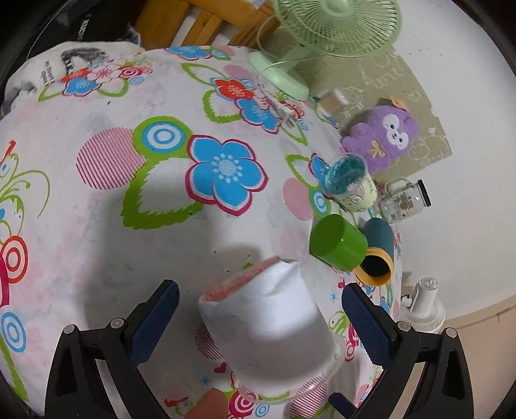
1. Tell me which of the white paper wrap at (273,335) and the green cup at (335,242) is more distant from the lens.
green cup
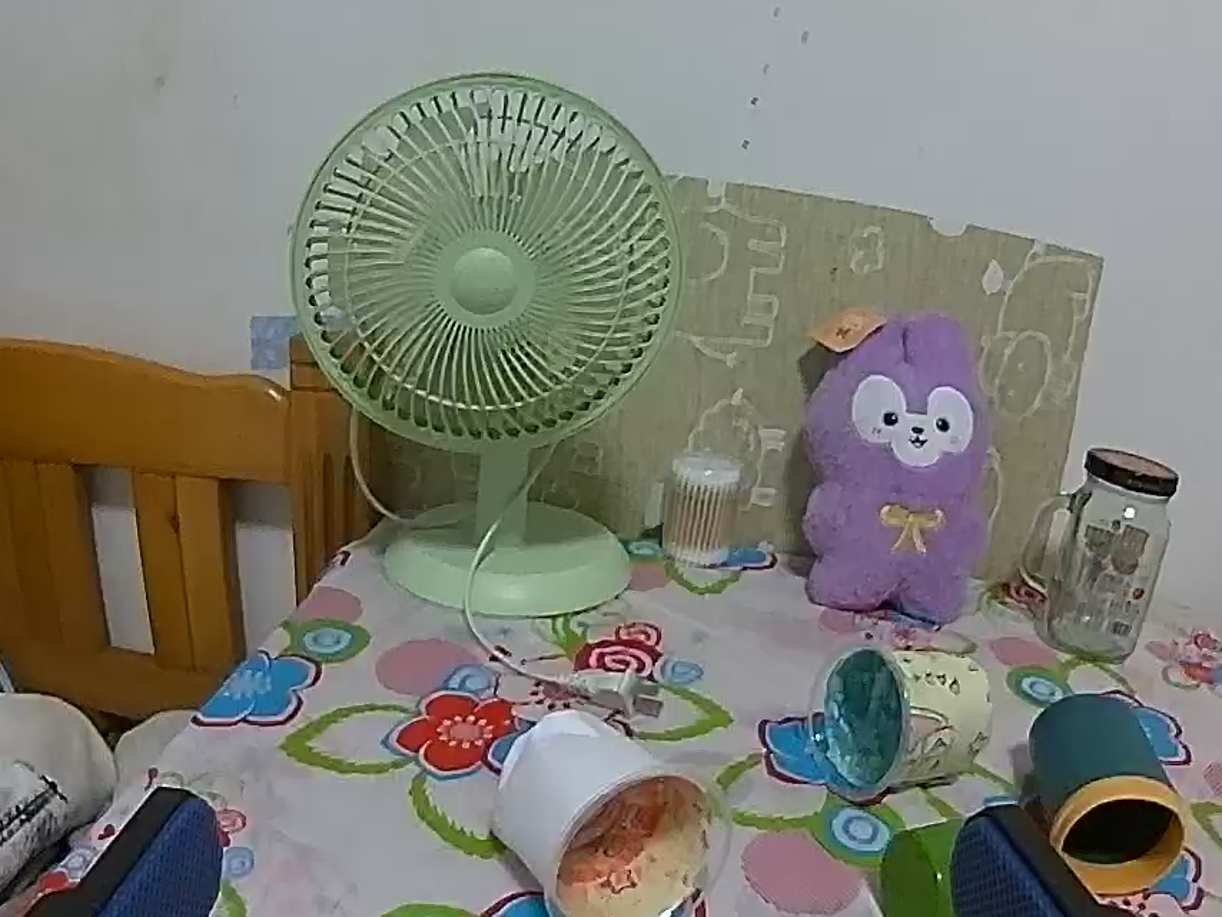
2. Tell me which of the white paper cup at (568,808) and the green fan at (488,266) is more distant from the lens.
green fan
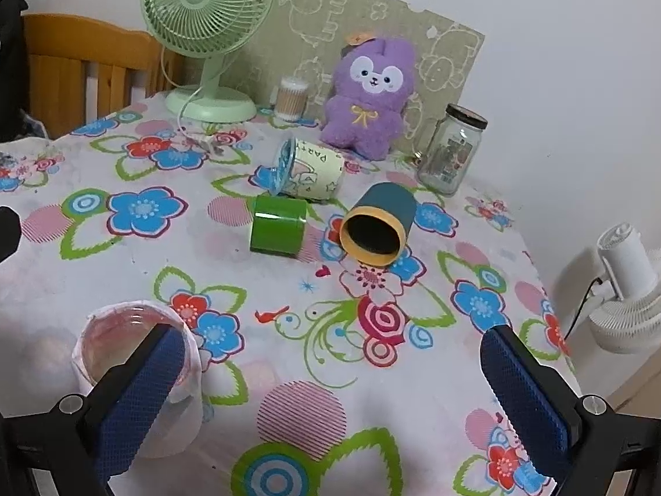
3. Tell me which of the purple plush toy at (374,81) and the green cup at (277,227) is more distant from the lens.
purple plush toy
